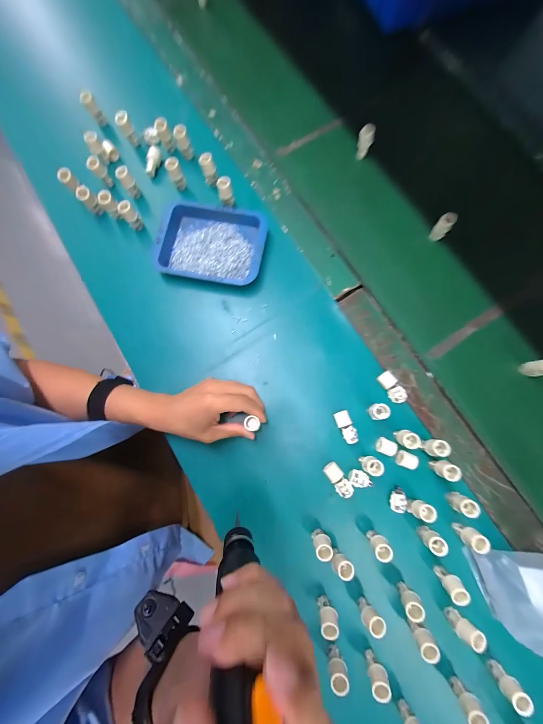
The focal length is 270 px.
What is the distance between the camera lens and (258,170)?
44.3cm

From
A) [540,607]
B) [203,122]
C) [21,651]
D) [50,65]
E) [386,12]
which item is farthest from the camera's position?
[50,65]

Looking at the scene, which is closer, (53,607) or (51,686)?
(51,686)

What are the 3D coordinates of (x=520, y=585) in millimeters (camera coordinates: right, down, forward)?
(275, 247, 295)

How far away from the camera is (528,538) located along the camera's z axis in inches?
13.17

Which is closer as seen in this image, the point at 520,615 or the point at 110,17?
the point at 520,615

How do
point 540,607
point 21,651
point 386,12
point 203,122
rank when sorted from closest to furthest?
point 21,651
point 540,607
point 203,122
point 386,12

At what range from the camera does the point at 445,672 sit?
1.042 feet

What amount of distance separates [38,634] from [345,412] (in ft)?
1.134

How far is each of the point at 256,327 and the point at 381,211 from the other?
12.88 inches

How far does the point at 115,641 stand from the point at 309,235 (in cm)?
53.2

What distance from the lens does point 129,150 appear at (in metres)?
0.457

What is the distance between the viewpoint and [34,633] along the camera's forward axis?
0.202m

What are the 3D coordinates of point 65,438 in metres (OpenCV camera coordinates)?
(-0.190, 0.071, 0.246)

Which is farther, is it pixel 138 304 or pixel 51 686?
pixel 138 304

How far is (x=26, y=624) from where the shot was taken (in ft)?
0.654

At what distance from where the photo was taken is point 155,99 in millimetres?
585

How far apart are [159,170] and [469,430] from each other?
0.623 meters

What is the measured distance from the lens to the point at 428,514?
0.314 meters

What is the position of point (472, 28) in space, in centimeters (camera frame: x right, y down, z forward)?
(44.6, -74.1, 59.1)

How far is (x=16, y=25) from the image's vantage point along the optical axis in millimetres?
684

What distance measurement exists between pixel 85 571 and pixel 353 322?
42.0cm

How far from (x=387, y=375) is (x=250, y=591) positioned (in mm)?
300
